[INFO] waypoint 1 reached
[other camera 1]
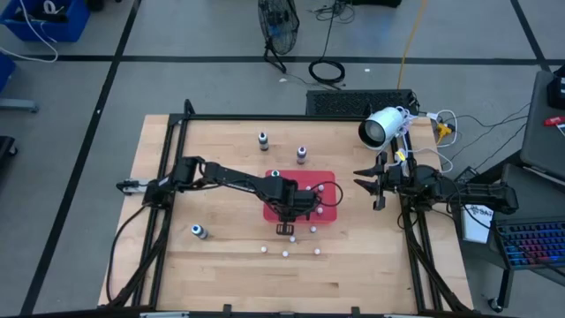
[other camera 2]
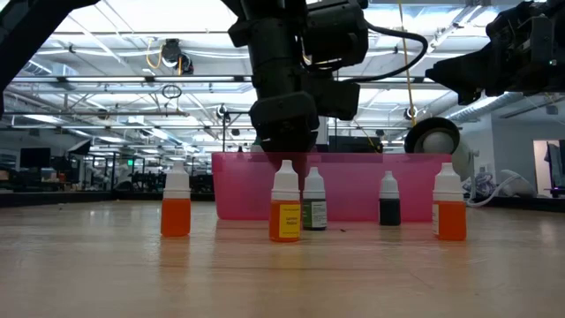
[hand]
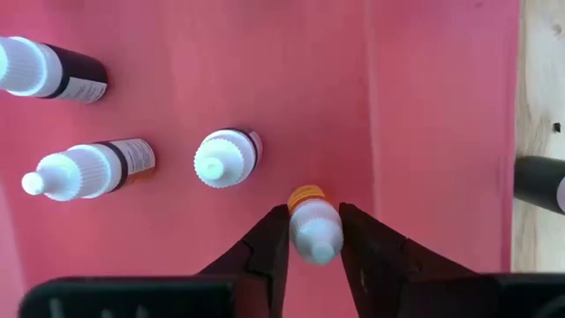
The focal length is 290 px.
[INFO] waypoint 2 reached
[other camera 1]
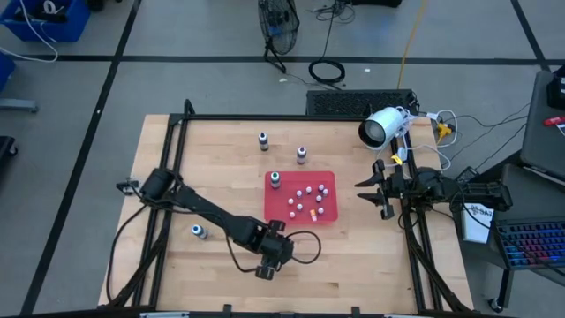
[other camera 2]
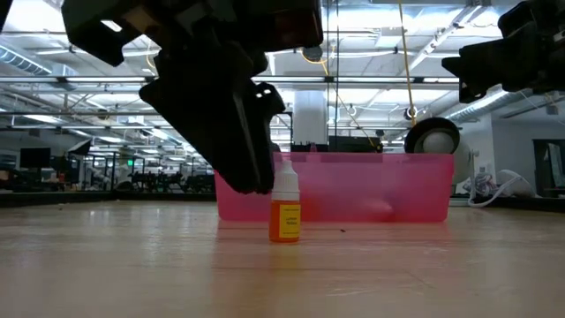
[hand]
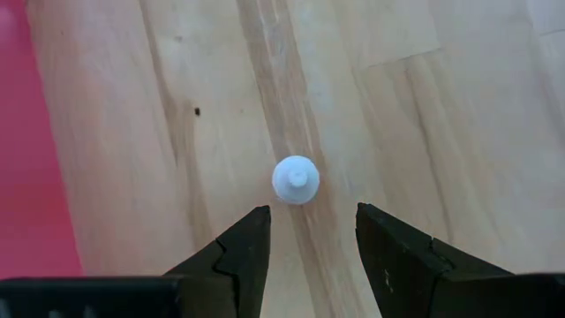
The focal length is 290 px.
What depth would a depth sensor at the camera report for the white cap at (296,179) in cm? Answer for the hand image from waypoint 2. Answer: 13.0cm
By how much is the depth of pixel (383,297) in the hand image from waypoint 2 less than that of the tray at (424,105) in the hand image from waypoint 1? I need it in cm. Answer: 3.4cm
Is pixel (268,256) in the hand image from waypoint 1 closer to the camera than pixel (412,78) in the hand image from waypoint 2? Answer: Yes
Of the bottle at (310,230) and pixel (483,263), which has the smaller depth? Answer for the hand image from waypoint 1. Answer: The bottle at (310,230)
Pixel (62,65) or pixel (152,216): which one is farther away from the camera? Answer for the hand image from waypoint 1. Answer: Pixel (152,216)
